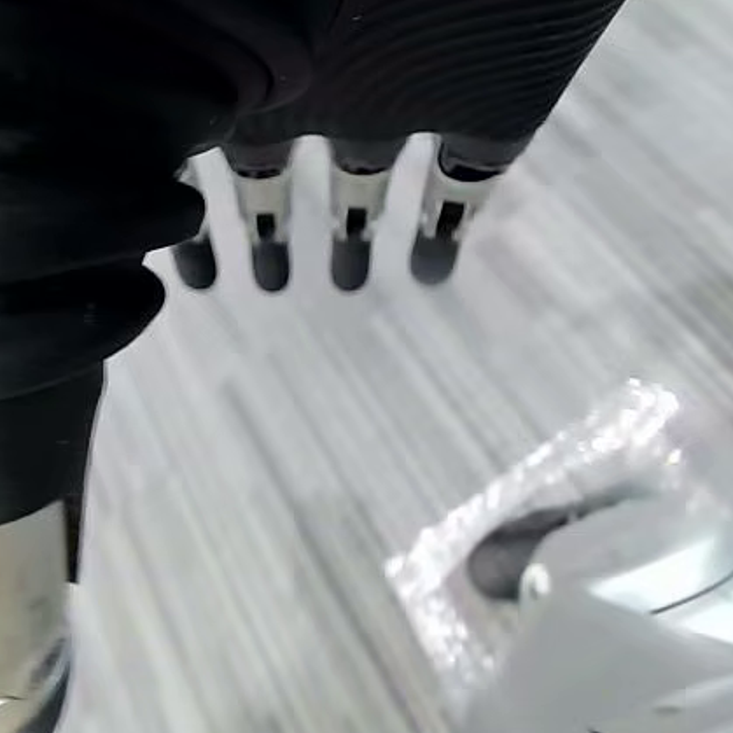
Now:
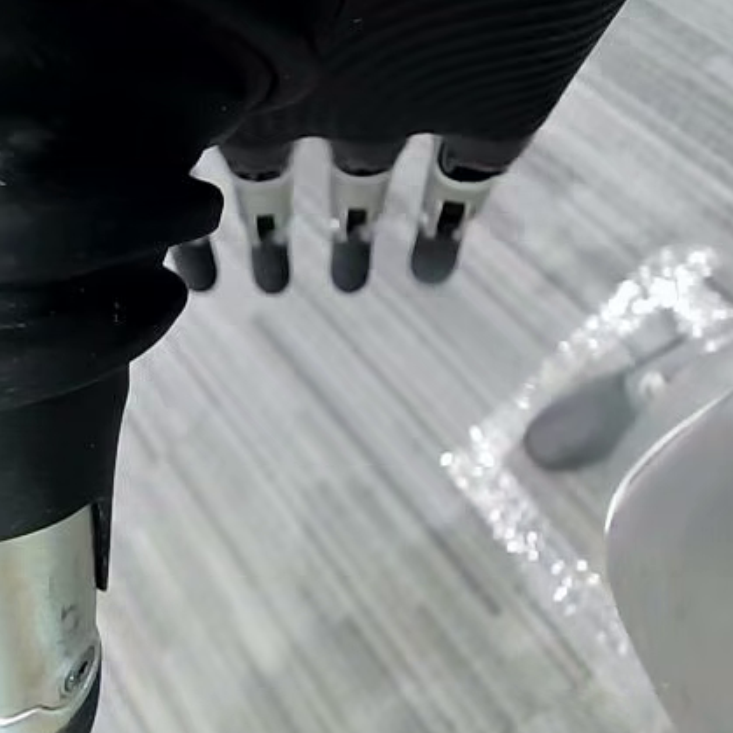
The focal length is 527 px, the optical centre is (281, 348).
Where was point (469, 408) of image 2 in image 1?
[418, 515]
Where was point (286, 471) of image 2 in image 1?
[231, 549]
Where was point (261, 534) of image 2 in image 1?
[198, 610]
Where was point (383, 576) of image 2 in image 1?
[311, 675]
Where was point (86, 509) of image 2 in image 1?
on the gripper
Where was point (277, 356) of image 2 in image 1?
[240, 430]
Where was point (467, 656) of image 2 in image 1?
out of view
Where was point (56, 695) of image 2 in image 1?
on the gripper
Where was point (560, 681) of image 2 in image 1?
out of view
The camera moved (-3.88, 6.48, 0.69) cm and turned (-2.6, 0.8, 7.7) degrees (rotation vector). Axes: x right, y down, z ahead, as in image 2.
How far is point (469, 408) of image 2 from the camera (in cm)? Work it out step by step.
Same point in image 1: (418, 515)
Lens distortion: small
Corrected for the turn = (418, 515) rotated by (2.6, -0.8, -7.7) degrees = (428, 470)
Shift in y = 470 - 408 = 62 px
Pixels from centre = 470 - 348 = 122 px
Depth = (focal length * move down - pixels from centre * move ahead) / shift = (527 * 6.48 - 122 * 0.69) / 62 = (3414.96 - 84.18) / 62 = 3330.78 / 62 = 53.7 cm
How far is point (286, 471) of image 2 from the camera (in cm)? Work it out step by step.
Same point in image 1: (231, 549)
Lens distortion: small
Corrected for the turn = (231, 549) rotated by (2.6, -0.8, -7.7) degrees = (250, 528)
Shift in y = 528 - 471 = 57 px
Pixels from centre = 528 - 348 = 180 px
Depth = (focal length * move down - pixels from centre * move ahead) / shift = (527 * 6.48 - 180 * 0.69) / 57 = (3414.96 - 124.2) / 57 = 3290.76 / 57 = 57.7 cm
